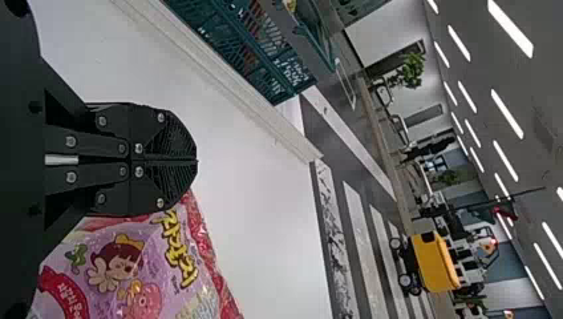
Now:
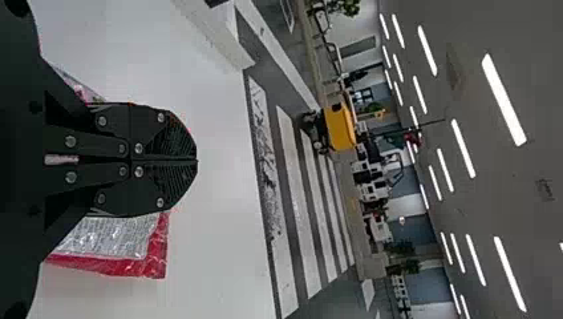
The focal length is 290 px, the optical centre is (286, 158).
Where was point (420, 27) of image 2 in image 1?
[493, 91]
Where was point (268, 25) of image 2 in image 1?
[331, 105]
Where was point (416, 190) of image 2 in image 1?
[521, 274]
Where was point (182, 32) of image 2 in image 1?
[245, 135]
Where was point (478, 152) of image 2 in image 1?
out of view
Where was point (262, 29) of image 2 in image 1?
[325, 109]
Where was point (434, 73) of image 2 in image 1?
[520, 136]
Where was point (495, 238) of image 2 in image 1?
out of view
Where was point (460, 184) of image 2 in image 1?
out of view
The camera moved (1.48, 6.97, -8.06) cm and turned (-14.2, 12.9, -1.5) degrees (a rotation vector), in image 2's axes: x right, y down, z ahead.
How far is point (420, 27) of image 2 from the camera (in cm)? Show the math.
In image 1: (493, 91)
Lens distortion: small
With the camera's turn undone = (493, 91) rotated by (14.2, -12.9, 1.5) degrees = (422, 28)
Disparity in x = 422 - 420 = 2 px, too small to triangulate
Estimated depth ≈ 670.8 cm
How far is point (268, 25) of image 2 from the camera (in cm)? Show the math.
In image 1: (331, 105)
Lens distortion: small
With the camera's turn undone = (331, 105) rotated by (14.2, -12.9, 1.5) degrees = (268, 27)
Disparity in y = 27 - 25 = 2 px, too small to triangulate
Estimated depth ≈ 433.4 cm
